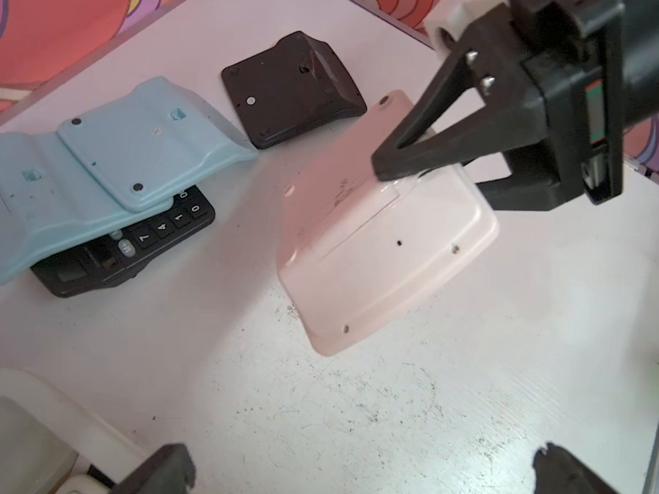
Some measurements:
Am I, at my fingertips, closer than 20 centimeters to the flat pale-pink plastic calculator located at (377,254)? (yes/no) -> yes
